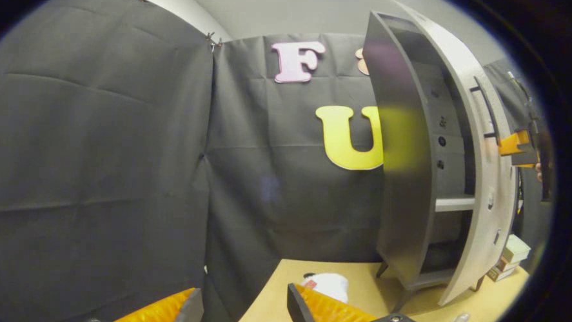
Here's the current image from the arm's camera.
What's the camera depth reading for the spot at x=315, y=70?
about 712 millimetres

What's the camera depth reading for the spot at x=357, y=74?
about 687 millimetres

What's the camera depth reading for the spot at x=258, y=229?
about 703 millimetres

